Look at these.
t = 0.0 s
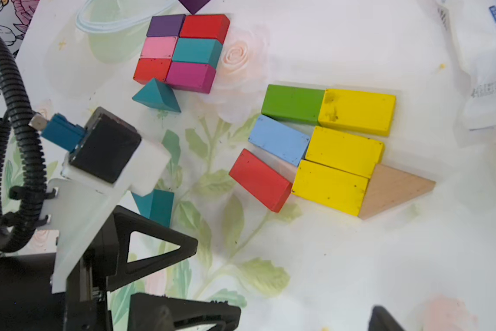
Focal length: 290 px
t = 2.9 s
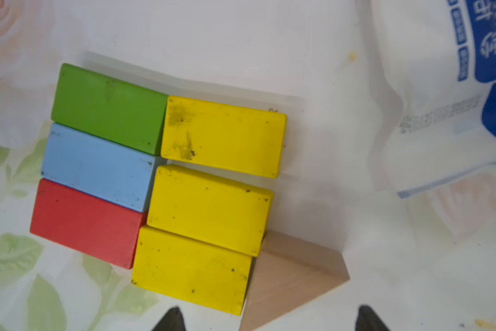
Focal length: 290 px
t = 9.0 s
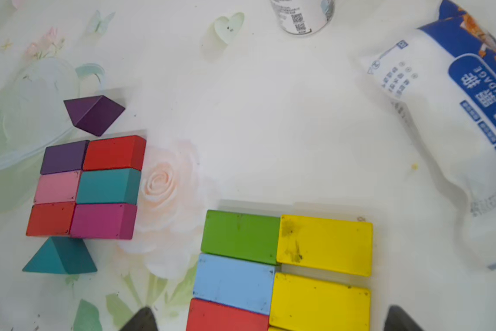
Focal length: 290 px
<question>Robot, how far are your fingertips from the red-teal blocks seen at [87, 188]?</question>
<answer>about 25.4 centimetres</answer>
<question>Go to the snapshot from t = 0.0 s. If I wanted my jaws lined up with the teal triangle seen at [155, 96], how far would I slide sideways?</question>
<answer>left: 13.7 centimetres</answer>
